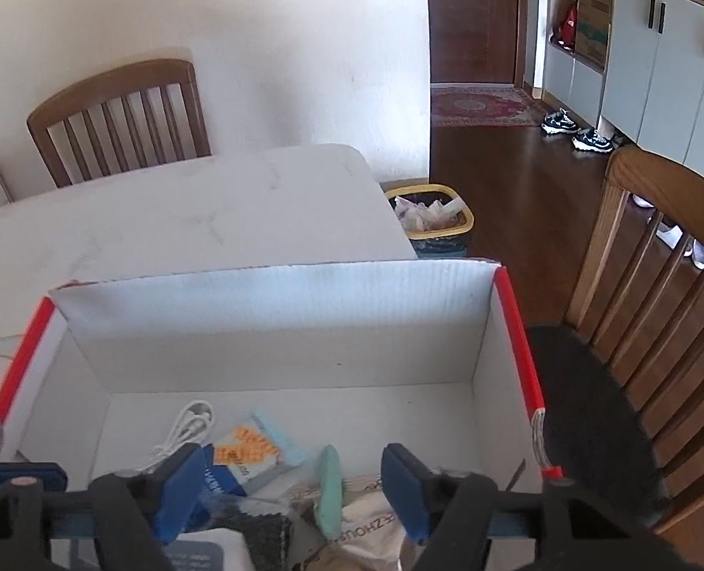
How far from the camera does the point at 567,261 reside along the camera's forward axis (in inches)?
63.55

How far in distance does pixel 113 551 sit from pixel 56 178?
1.29 metres

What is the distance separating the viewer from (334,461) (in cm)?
25.1

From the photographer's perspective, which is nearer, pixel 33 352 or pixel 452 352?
pixel 33 352

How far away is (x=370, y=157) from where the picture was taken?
4.412 ft

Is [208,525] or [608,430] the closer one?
[208,525]

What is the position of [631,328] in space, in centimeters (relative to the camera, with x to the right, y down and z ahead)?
(44.5, 5.4, 65.1)

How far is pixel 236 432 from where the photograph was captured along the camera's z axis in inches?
11.00

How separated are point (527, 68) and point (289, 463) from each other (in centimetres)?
312.3

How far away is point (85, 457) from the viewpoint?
26.8 cm

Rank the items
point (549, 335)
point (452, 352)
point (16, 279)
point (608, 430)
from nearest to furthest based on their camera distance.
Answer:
1. point (452, 352)
2. point (16, 279)
3. point (608, 430)
4. point (549, 335)

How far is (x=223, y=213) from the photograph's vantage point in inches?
19.46

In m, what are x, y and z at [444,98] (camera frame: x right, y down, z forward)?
(0.575, -1.134, 2.659)

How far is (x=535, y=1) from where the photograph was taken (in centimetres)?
233.9

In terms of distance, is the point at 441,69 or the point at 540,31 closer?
the point at 540,31

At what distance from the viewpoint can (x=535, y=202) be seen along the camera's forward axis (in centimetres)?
189.3

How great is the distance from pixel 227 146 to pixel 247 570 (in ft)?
4.02

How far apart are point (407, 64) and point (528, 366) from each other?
1.16m

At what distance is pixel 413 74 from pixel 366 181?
82.0cm

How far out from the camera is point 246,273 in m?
0.25

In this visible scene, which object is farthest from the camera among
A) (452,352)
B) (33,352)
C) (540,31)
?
(540,31)

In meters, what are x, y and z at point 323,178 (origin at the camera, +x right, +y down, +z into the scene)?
(-0.031, -0.124, 0.535)

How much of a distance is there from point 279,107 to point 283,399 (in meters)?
1.06
